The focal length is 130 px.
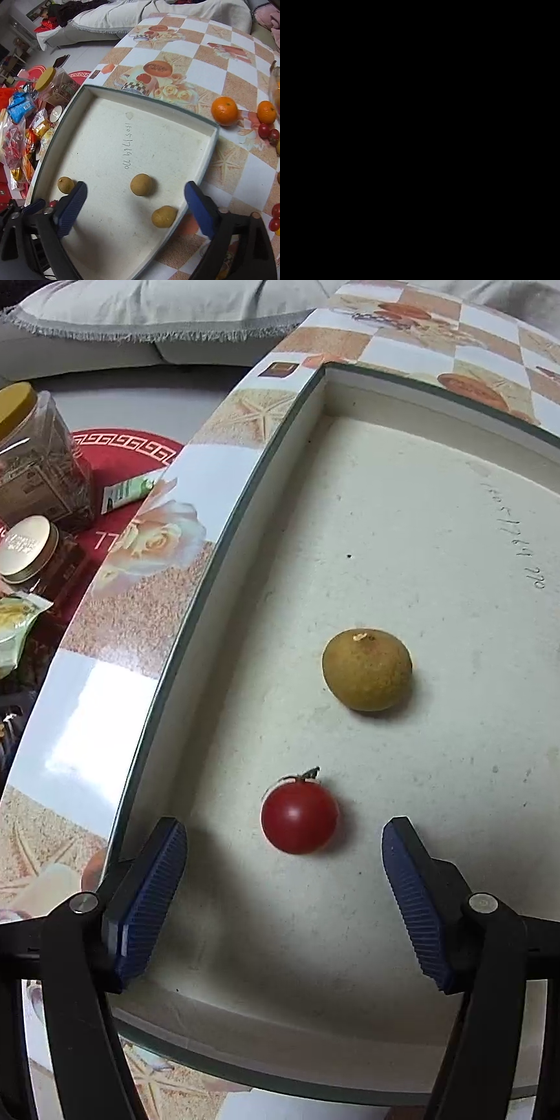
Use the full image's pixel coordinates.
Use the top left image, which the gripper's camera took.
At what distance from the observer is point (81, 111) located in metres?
0.210

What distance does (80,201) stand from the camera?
89 mm

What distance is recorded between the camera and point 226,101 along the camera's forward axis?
0.132 metres

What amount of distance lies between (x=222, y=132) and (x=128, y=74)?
18.2 cm

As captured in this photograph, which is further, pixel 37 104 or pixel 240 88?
pixel 37 104

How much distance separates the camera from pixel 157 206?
0.144 m

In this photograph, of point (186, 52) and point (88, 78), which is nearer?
point (186, 52)

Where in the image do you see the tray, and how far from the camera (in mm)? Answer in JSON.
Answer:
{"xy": [149, 101], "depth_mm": 159}

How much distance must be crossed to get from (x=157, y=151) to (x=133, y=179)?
4.5 cm

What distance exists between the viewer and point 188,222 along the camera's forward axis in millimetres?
132

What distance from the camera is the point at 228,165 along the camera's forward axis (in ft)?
0.457

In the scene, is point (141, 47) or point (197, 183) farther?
point (141, 47)

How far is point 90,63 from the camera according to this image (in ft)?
3.777

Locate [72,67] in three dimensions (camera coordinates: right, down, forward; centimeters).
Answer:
(-77.9, -85.9, 124.1)

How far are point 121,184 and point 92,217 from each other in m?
0.070

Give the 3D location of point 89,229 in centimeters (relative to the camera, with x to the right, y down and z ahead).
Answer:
(-7.4, 13.2, 15.3)

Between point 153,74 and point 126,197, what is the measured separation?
0.640ft

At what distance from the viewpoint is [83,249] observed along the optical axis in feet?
0.471

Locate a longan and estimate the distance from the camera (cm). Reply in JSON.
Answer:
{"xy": [141, 185], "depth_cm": 13.7}
